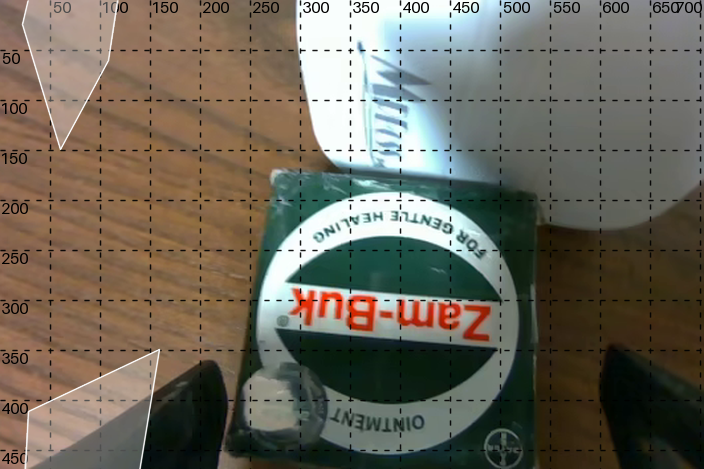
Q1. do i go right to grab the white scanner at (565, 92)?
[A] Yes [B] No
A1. [A]

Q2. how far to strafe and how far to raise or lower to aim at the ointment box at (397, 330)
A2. 0.0 inches to the left, 0.6 inches up

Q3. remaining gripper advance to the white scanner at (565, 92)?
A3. 0.4 inches

